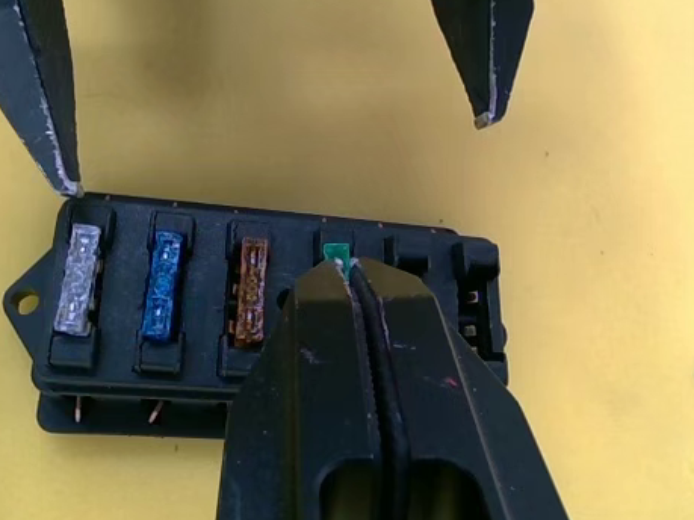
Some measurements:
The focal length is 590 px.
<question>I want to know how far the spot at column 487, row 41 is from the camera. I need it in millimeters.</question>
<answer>The depth is 106 mm.</answer>
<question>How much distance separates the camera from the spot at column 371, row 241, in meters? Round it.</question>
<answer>About 0.12 m from the camera.</answer>
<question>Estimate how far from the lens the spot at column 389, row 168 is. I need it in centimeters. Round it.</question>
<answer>Approximately 15 cm.</answer>
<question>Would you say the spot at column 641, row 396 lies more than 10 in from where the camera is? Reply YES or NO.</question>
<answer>NO</answer>
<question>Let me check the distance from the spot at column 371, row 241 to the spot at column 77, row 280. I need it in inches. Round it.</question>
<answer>Best guess: 2 in.</answer>
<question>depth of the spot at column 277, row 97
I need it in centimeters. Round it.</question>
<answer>I'd estimate 15 cm.</answer>
